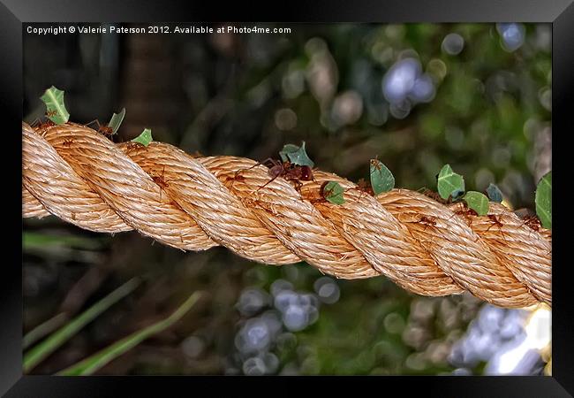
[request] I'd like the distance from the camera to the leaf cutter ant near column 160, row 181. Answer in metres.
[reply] It's roughly 0.36 metres from the lens.
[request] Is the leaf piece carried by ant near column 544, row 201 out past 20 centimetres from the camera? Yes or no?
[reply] yes
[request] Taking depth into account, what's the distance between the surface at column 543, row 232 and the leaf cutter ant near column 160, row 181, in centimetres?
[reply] That's roughly 14 centimetres.
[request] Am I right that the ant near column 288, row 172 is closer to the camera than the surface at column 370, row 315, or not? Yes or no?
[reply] yes
